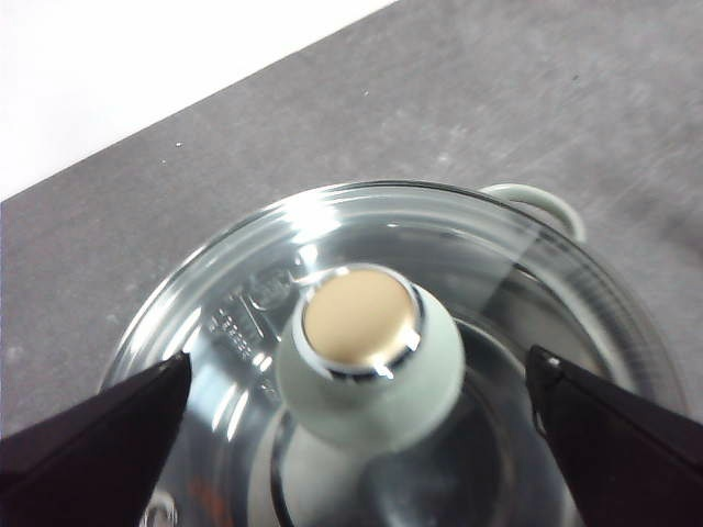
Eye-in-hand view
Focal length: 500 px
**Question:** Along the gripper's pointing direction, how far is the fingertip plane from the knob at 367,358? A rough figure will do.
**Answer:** approx. 0.03 m

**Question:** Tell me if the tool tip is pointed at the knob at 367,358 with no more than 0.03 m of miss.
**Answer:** yes

